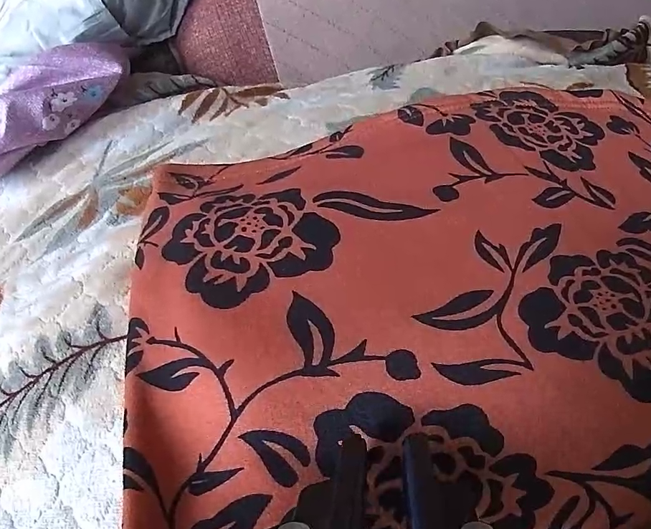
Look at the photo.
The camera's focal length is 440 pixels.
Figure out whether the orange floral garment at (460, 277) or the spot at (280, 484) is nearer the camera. Between the spot at (280, 484) and the orange floral garment at (460, 277), the one closer to the camera is the spot at (280, 484).
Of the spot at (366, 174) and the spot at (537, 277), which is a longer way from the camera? Checking the spot at (366, 174) against the spot at (537, 277), the farther from the camera turns out to be the spot at (366, 174).
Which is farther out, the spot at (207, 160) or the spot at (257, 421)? Depth comparison of the spot at (207, 160) and the spot at (257, 421): the farther is the spot at (207, 160).
